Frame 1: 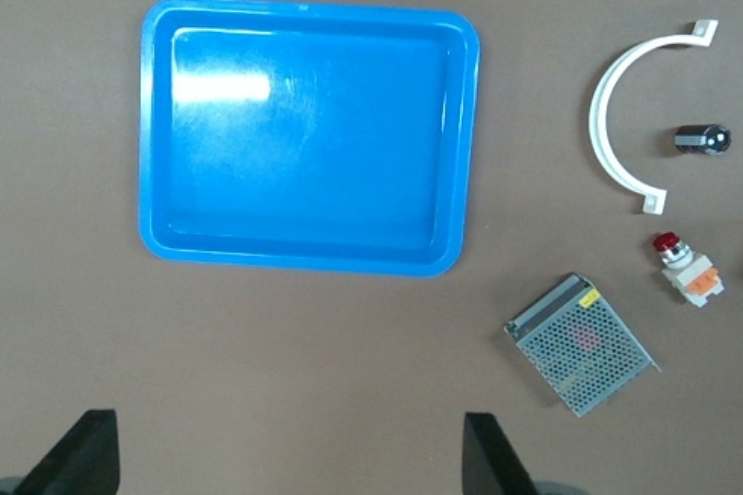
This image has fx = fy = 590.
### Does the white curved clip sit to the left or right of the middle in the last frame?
Right.

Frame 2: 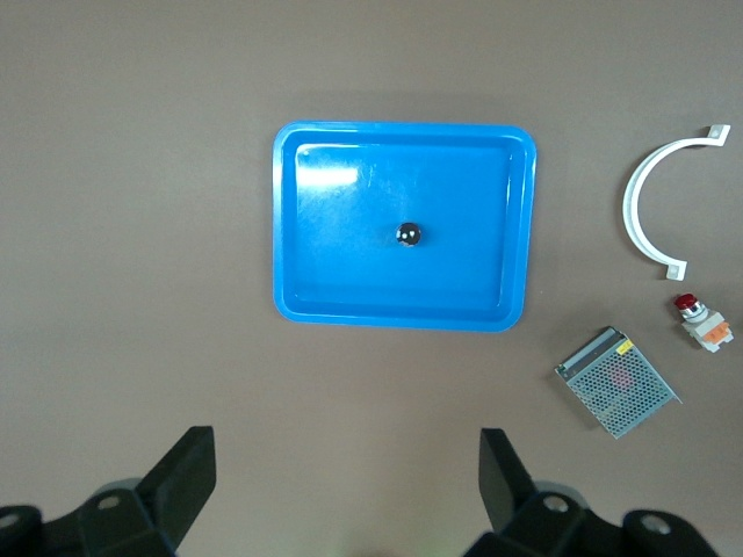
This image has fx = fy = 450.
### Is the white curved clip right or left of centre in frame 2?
Right.

